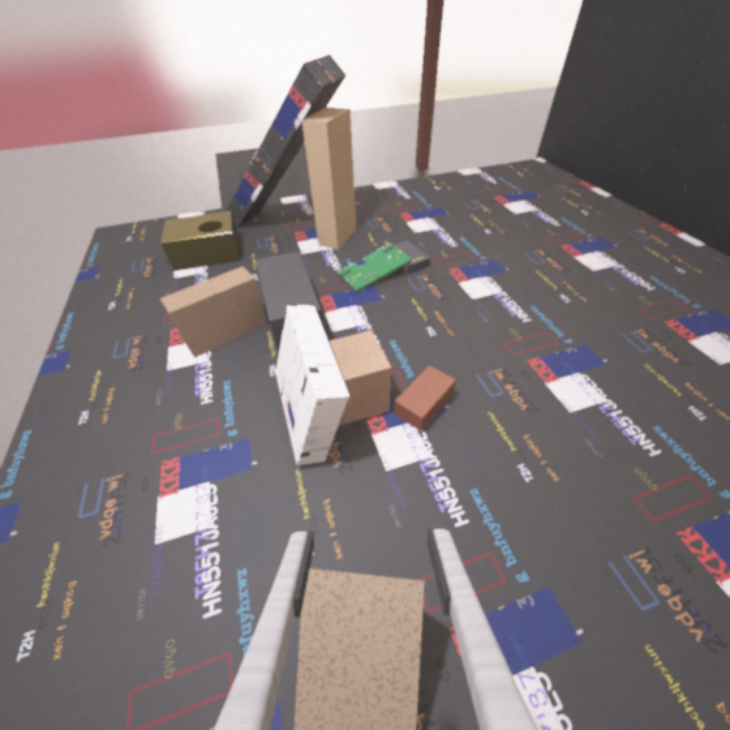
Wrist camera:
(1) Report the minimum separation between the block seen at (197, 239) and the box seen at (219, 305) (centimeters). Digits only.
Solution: 12.3
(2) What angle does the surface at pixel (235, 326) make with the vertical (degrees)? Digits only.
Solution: 0
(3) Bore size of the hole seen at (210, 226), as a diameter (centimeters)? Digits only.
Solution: 3.3
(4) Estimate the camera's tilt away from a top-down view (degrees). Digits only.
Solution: 42
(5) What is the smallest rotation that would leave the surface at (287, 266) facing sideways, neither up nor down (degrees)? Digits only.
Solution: 90
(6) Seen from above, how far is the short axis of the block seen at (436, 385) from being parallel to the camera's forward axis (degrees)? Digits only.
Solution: 49
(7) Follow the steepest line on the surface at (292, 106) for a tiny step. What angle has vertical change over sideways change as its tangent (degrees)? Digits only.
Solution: 90
